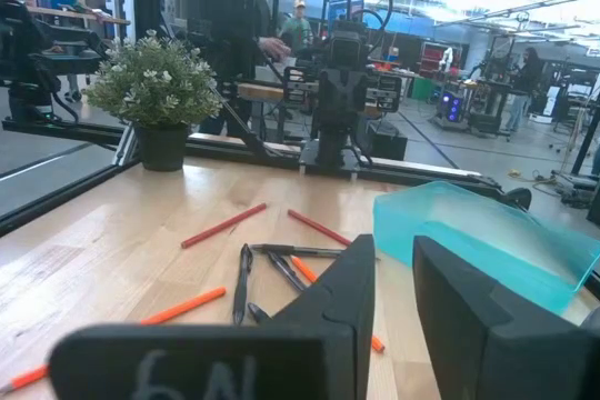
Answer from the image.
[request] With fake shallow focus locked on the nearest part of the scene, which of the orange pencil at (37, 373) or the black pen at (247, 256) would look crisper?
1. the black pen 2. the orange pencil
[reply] 2
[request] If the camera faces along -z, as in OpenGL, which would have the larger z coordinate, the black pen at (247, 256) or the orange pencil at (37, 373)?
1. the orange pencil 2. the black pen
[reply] 1
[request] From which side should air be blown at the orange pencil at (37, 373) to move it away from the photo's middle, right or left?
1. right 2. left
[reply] 1
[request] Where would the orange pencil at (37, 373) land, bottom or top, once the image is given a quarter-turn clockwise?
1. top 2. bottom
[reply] 1
